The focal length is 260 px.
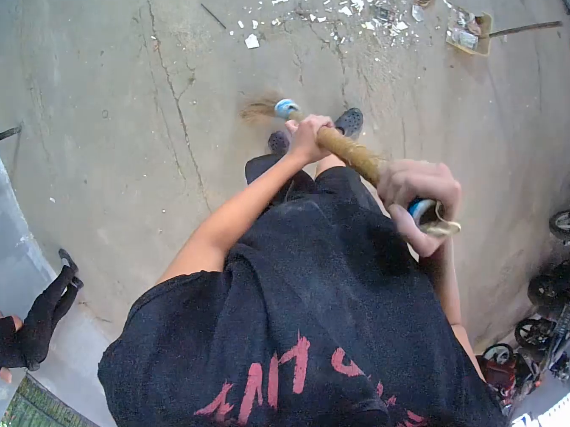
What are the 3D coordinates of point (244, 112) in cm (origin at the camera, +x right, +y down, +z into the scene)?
(-18.3, -46.3, 111.9)

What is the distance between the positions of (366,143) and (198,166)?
0.82m

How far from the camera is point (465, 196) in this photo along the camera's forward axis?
1.28 m

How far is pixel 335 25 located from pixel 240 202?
1024 millimetres

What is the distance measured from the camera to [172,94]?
108.2 cm

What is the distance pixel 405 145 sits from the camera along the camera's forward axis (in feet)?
3.76

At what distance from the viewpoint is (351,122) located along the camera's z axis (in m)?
1.08

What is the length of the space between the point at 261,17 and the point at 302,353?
121.4 cm

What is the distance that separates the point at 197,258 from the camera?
297 millimetres

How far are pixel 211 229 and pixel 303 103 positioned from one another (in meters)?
0.94

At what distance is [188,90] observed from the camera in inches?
42.42

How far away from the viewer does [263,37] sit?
95.1 centimetres

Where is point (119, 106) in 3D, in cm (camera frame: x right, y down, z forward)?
(-88.5, -57.8, 111.3)

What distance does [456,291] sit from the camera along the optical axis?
27.9 cm

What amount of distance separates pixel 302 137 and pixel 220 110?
82.1 cm

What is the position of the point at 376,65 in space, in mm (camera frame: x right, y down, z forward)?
(418, -667, 987)

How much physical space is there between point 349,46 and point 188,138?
0.87 m

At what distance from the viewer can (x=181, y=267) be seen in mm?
287
